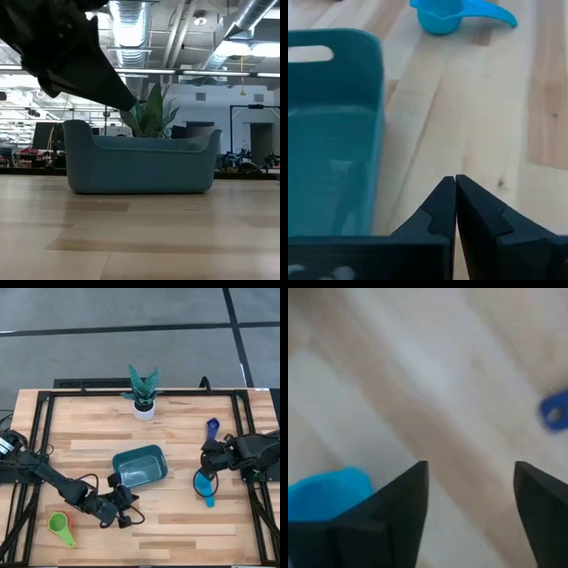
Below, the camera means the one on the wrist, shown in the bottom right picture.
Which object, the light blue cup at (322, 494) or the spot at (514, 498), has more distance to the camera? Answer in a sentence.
I think the spot at (514, 498).
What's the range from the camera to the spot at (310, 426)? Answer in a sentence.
I'd say 0.186 m.
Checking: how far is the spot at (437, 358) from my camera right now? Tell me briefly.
Roughly 0.193 m.
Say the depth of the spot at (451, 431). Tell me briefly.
0.190 m or so.
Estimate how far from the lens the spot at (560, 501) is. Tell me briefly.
Close to 0.066 m.
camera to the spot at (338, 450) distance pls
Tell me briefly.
0.186 m.
